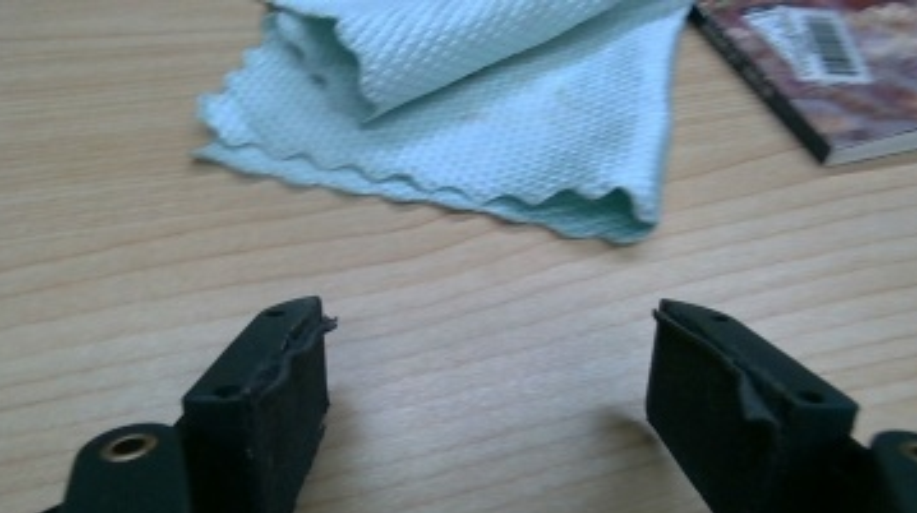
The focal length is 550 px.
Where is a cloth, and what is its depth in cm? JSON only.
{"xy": [473, 105], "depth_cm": 15.5}
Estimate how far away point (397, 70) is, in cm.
13.9
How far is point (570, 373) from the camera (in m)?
0.111
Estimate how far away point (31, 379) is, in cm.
10.9
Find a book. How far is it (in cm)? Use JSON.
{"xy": [856, 67], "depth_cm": 16.2}
